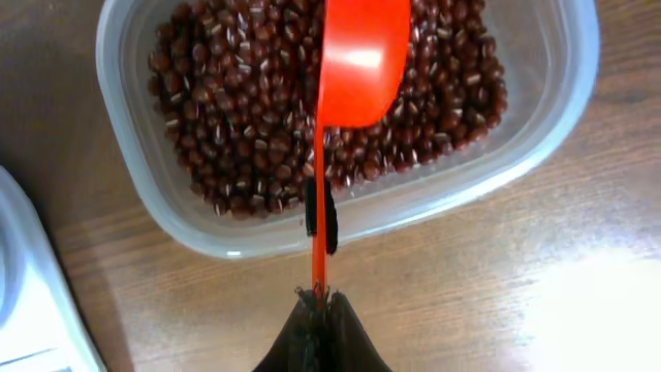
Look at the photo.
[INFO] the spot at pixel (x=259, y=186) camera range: 141 millimetres
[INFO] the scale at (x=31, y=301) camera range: 215 millimetres
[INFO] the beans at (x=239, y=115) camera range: 138 millimetres
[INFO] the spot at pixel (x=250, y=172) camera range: 141 millimetres
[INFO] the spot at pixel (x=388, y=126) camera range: 147 millimetres
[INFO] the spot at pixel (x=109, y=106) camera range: 126 millimetres
